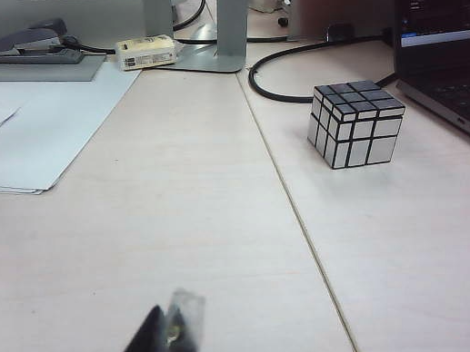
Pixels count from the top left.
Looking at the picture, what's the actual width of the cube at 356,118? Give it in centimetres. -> 8cm.
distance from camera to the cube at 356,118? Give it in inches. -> 13in.
